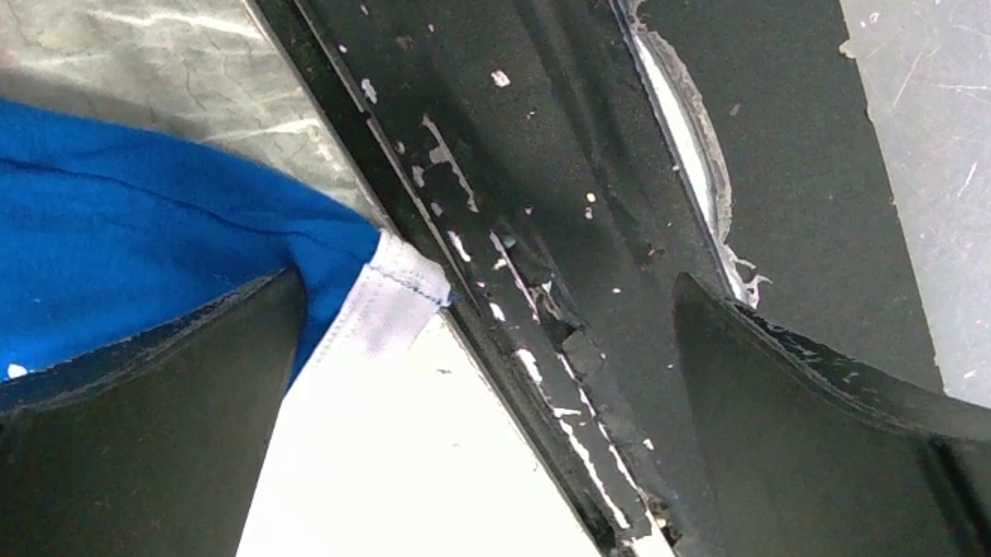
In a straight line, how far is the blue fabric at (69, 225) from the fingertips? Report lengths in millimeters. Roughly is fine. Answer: 89
